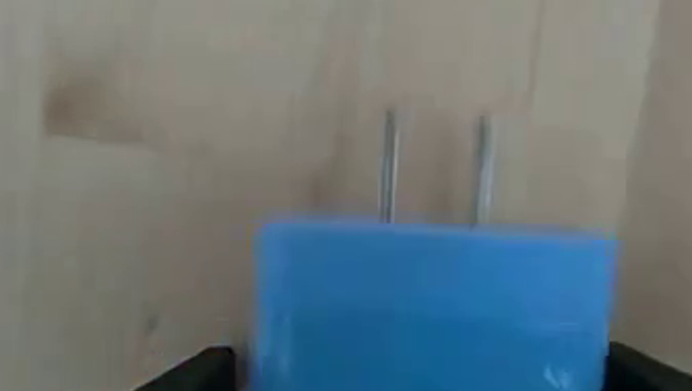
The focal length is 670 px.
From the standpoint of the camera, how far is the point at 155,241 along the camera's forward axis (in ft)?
0.359

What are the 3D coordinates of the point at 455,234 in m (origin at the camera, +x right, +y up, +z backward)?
(0.015, -0.005, -0.089)

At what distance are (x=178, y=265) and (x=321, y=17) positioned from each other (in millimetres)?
45

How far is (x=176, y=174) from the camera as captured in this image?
109mm

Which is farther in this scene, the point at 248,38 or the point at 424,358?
the point at 248,38

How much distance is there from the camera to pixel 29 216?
0.362ft

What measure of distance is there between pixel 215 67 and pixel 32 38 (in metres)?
0.030

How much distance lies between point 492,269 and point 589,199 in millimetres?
28

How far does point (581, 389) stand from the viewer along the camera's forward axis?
89 mm

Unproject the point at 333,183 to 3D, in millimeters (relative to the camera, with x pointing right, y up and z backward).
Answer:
(-2, 2, -108)

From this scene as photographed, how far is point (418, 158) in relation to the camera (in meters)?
0.108

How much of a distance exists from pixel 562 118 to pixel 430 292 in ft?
0.126

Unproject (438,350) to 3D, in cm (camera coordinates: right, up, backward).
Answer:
(1.2, -2.1, -8.8)

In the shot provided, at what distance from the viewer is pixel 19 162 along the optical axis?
0.362 feet

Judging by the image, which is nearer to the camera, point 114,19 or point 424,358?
point 424,358

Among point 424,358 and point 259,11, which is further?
point 259,11

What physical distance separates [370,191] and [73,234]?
0.161ft

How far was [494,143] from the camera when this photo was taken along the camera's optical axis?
108 mm

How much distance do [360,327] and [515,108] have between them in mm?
44

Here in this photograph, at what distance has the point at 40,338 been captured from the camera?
0.110 m

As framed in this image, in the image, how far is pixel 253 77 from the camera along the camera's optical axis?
109mm
